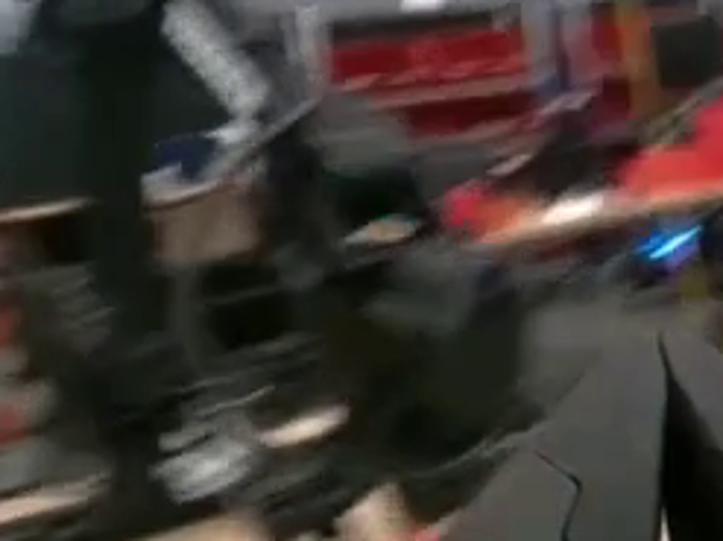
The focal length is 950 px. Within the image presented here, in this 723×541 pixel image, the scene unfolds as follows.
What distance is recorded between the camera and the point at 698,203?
2.586 m

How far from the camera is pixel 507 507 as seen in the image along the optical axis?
0.066 metres

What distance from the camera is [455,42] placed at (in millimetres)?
3981

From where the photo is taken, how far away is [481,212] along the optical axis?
260.8 cm

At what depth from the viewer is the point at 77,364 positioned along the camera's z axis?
2.353 ft

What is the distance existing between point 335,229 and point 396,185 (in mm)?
45

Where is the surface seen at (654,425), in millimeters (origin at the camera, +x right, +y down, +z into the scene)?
(25, 13, 78)

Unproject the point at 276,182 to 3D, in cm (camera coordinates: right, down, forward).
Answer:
(-4.0, -4.5, 49.8)

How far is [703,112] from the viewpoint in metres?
2.763

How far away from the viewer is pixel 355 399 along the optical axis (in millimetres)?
511

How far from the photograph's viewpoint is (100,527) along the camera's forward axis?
74.4 cm

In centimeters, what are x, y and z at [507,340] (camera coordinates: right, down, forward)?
(7.2, 3.4, 45.7)

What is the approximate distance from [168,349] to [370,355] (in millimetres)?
266

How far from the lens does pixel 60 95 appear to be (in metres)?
0.653
